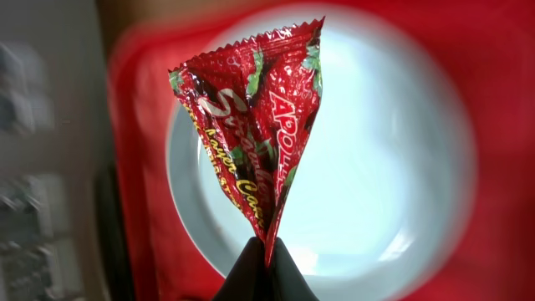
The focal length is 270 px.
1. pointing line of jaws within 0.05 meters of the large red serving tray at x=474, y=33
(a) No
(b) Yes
a
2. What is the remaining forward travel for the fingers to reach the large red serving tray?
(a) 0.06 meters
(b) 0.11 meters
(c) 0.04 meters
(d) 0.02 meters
a
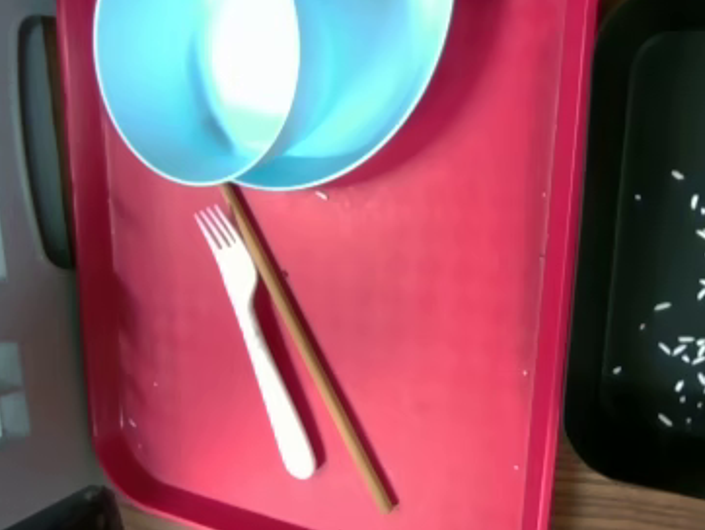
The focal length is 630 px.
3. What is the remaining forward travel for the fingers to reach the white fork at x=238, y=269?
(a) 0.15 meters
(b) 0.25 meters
b
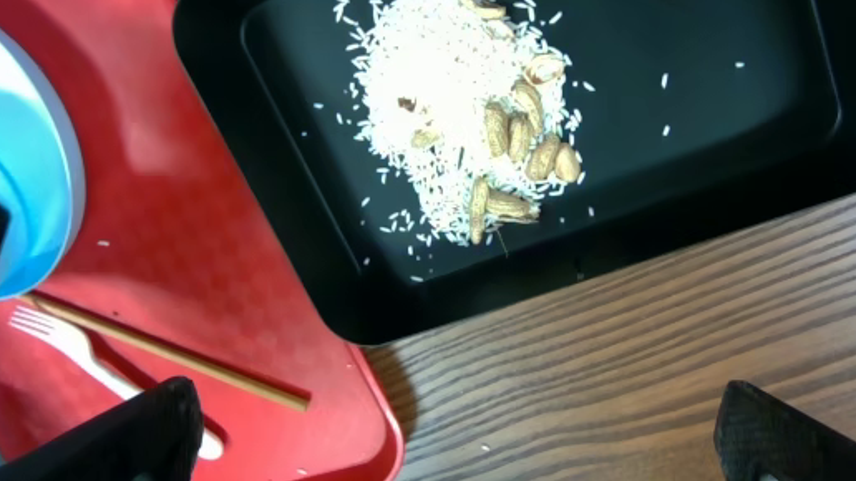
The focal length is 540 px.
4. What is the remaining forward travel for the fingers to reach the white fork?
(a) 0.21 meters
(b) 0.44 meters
a
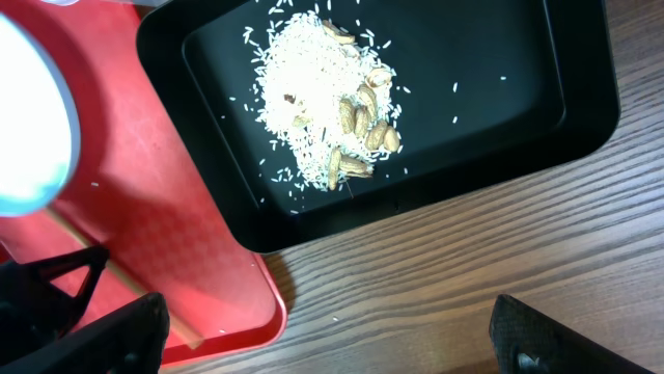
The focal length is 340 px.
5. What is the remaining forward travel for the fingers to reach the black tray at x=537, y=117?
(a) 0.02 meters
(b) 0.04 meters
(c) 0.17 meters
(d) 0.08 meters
c
